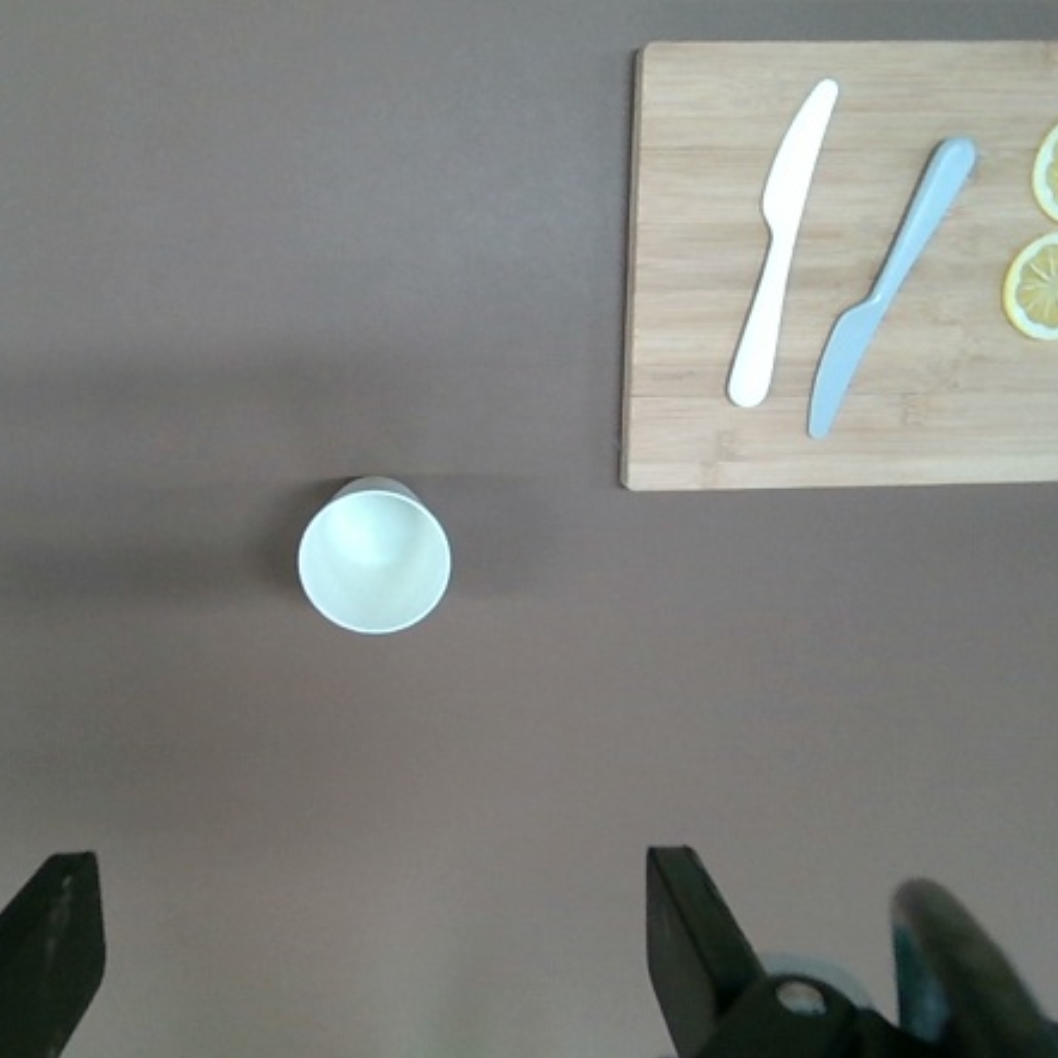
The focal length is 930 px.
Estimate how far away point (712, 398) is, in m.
0.53
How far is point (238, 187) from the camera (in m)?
0.49
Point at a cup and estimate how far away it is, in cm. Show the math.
Pixel: (372, 558)
Edge pixels: (323, 612), (425, 510)
Size in pixels = √((425 − 323)² + (612 − 510)²) = 144 px
Real size ≈ 8.2 cm
Distance from the camera = focal length × real size / size in pixels = 930 × 8.2 / 144 = 53.0 cm
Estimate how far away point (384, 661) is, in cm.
57.1
